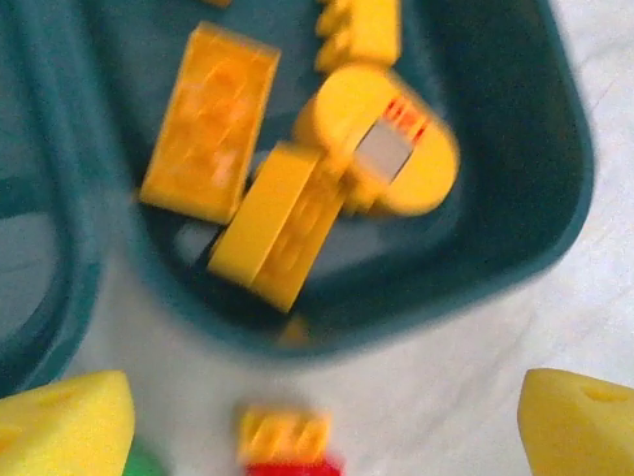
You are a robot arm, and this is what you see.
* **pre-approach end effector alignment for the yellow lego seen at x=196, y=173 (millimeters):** left by 43, up by 5
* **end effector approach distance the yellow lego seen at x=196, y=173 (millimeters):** 95
